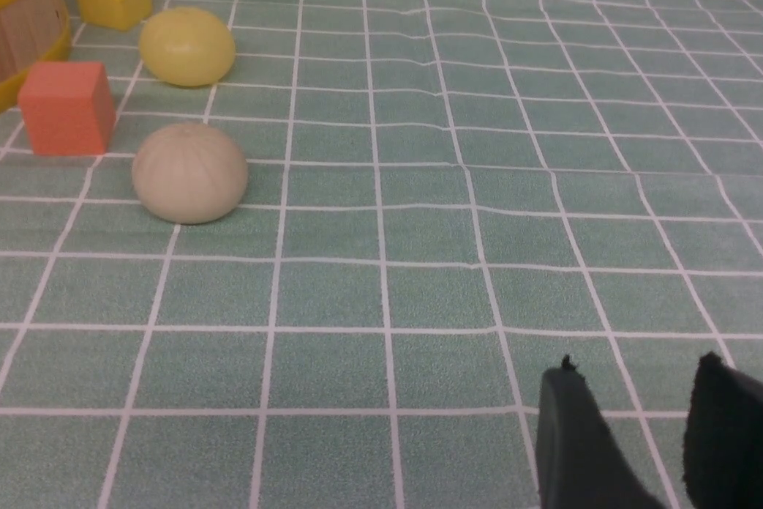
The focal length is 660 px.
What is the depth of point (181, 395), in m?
0.25
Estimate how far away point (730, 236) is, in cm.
33.2
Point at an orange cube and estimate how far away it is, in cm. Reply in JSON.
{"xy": [64, 96], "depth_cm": 33.0}
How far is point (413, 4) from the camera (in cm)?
52.2
